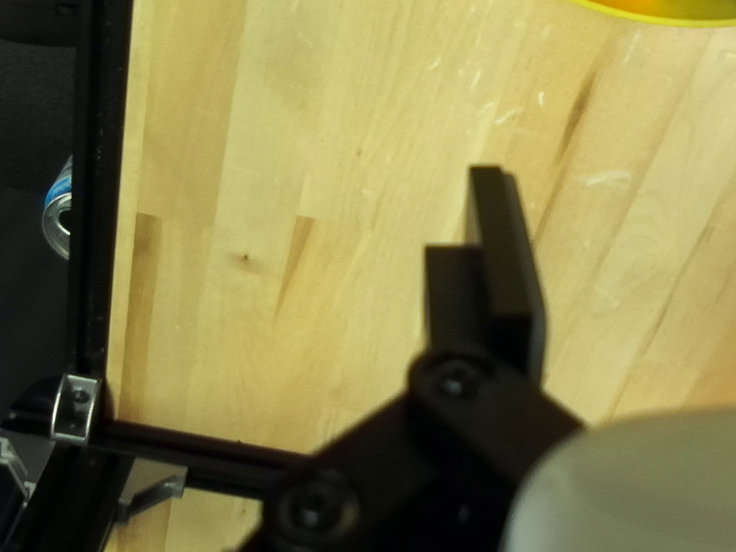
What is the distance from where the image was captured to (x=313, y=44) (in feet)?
1.15

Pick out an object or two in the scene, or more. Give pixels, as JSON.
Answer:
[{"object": "can", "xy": [59, 213]}]

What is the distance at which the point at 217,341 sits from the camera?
454 mm

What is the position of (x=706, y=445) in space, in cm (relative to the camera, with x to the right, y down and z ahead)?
(2.8, 1.4, 7.4)

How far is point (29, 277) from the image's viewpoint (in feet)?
3.45

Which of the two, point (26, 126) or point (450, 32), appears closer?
point (450, 32)

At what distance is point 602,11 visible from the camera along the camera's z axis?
30.5 cm

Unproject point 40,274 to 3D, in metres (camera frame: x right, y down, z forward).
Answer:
(-0.381, -0.003, 1.059)

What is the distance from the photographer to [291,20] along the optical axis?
1.134 feet

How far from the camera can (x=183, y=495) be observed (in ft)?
1.74

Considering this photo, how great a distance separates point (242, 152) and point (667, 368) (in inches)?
9.23

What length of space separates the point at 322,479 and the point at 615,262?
1.097ft

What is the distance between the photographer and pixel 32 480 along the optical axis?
0.46m

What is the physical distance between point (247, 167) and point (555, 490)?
329 mm

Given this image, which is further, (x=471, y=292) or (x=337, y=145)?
(x=337, y=145)

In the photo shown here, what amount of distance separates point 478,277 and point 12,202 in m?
1.13

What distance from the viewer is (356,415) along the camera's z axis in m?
0.48
